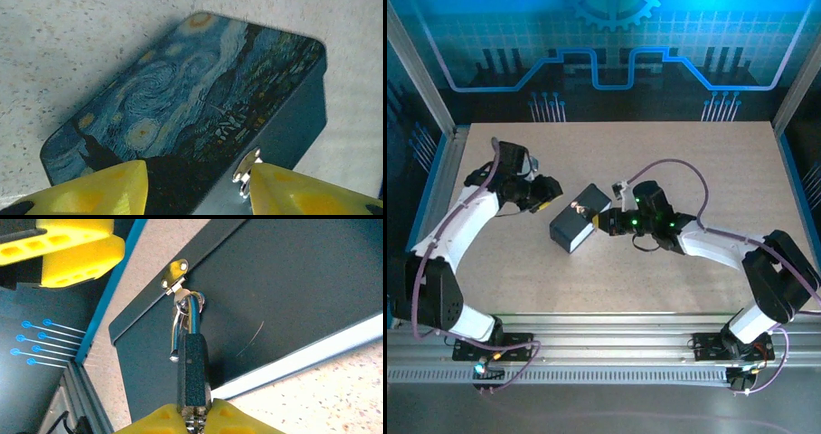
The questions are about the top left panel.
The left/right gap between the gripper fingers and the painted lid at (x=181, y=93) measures 1.1 centimeters left.
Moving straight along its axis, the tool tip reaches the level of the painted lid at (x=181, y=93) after 8.2 centimeters.
